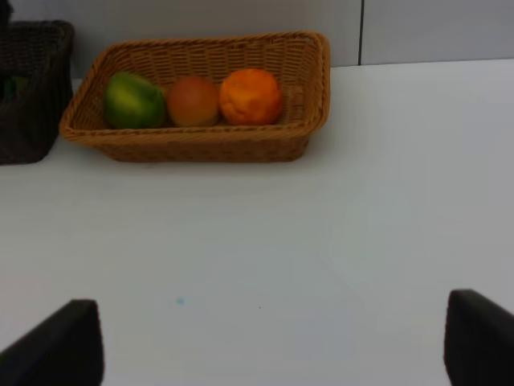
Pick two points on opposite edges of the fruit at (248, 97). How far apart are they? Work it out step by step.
Physical size ≈ 7.1 cm
Edge pixels: (220, 97), (282, 97)
Size in pixels = 282 − 220 = 62 px
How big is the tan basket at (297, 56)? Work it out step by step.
Physical size ≈ 29.5 cm
Edge pixels: (75, 96), (329, 96)
Size in pixels = 329 − 75 = 254 px
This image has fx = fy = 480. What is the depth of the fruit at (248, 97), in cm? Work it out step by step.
Depth = focal length × physical size / size in pixels = 480 × 7.1 / 62 = 55.0 cm
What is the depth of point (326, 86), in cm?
52.4
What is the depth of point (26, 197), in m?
0.553
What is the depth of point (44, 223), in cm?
52.1
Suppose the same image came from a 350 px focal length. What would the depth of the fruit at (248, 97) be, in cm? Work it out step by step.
Depth = focal length × physical size / size in pixels = 350 × 7.1 / 62 = 40.1 cm
